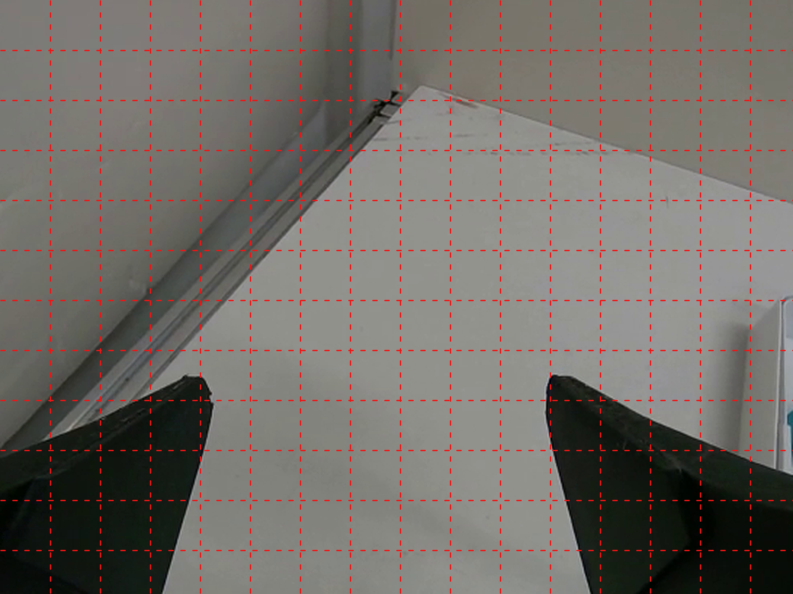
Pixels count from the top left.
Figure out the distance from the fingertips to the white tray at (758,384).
around 35.2 cm
